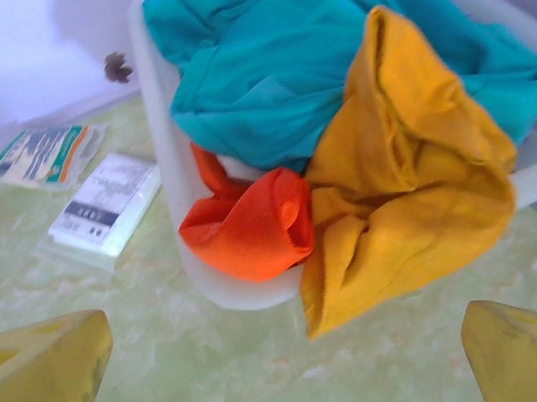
<question>my fingertips and the basket @ (x=159, y=140): how far apart?</question>
<answer>17.3 centimeters in a straight line.</answer>
<question>How far does the teal shirt @ (x=259, y=75) sit from the gripper fingertips?</question>
<answer>approx 18.8 centimeters</answer>
